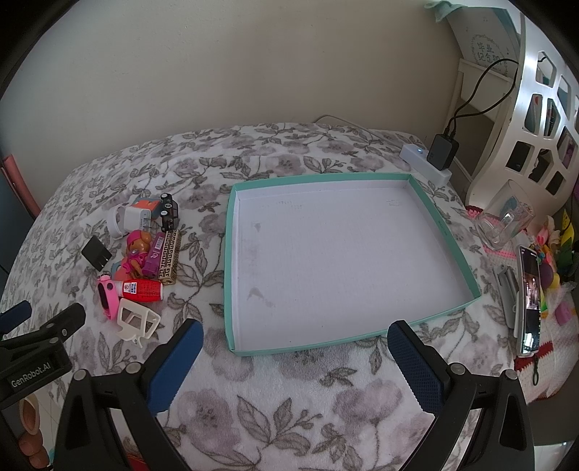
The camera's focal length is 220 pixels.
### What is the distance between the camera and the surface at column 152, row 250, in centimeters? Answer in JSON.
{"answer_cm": 25.4}

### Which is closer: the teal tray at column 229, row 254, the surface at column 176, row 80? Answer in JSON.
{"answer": "teal tray at column 229, row 254"}

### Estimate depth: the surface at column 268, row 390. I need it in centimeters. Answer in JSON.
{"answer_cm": 18.5}

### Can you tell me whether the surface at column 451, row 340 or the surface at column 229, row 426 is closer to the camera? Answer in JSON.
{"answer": "surface at column 229, row 426"}

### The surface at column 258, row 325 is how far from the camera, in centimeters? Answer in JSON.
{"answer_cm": 22.2}

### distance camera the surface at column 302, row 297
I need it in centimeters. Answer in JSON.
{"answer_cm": 24.0}

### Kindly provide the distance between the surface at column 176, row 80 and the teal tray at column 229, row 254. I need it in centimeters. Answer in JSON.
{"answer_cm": 55.7}

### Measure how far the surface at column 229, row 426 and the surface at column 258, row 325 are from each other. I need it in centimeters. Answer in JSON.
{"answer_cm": 11.3}

